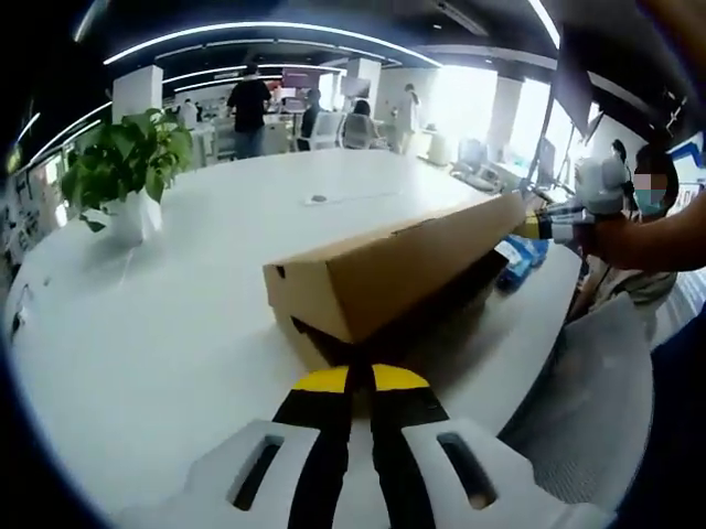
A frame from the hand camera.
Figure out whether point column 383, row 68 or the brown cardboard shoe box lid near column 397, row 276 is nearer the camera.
The brown cardboard shoe box lid near column 397, row 276.
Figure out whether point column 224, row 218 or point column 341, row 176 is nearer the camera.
Point column 224, row 218.
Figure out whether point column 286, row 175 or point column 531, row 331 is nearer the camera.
Point column 531, row 331.
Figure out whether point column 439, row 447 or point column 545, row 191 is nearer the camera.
Point column 439, row 447.
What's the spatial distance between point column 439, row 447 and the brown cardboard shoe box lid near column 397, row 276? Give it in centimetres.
8 cm.
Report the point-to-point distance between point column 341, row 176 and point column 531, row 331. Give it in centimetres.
71 cm.
